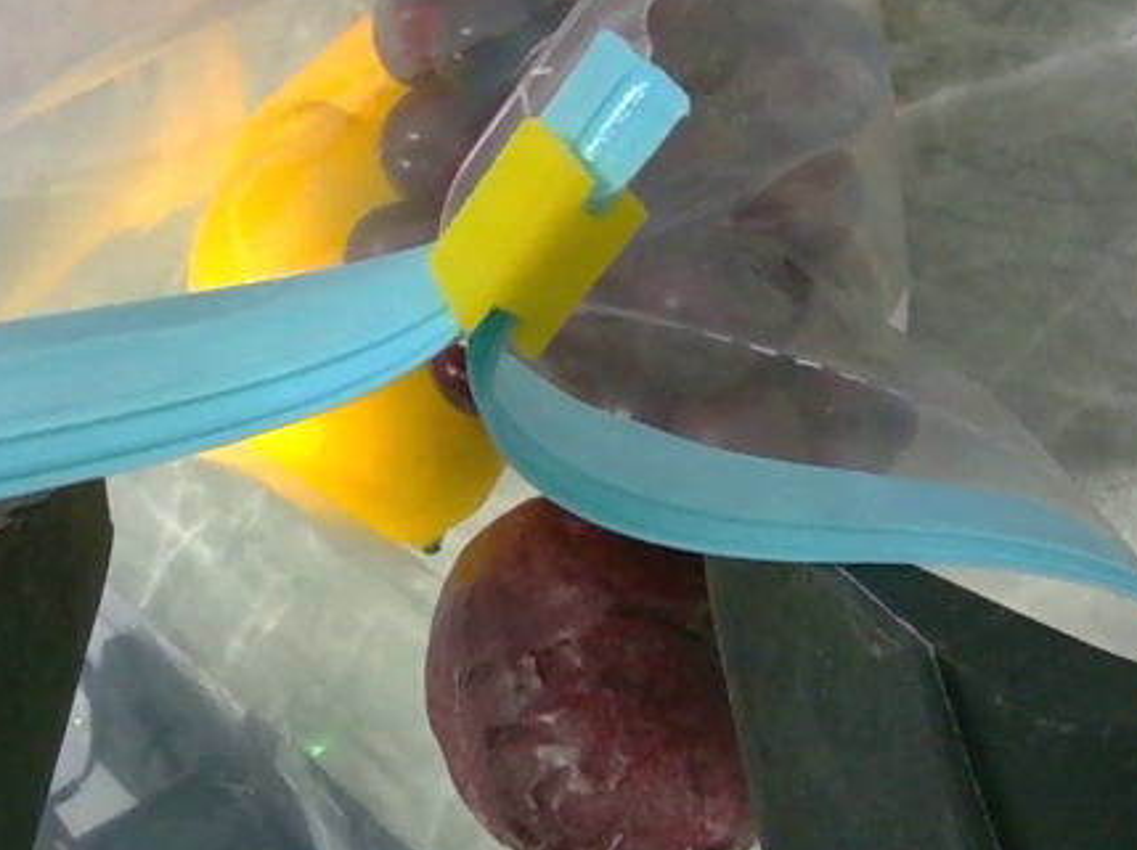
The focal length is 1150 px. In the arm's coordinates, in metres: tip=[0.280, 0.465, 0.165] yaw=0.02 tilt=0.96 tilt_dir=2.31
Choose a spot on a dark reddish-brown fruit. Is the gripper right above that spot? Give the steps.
Dark reddish-brown fruit: at (576, 692)
Spot straight below the gripper: (879, 331)
Error right in the image ≈ 0.009 m (measured parallel to the ground, though from here the point appears left of the landing spot)
Error up in the image ≈ -0.035 m
Image right, in the arm's axes = (cos(yaw), sin(yaw)) = (cos(0.02), sin(0.02)) = (1.000, 0.020)
Image up, in the arm's axes = (-sin(yaw), cos(yaw)) = (-0.020, 1.000)
Move = error right · image right + error up · image up = 0.009 · (1.000, 0.020) + (-0.035) · (-0.020, 1.000) = (0.010, -0.035) m
Target = tip + move = (0.280, 0.465) + (0.010, -0.035) = (0.290, 0.430) m
Length of the move = √(0.010² + (-0.035)²) = 0.036 m
Lined up (within 0.02 m)? 0.036 ≥ 0.02, so no
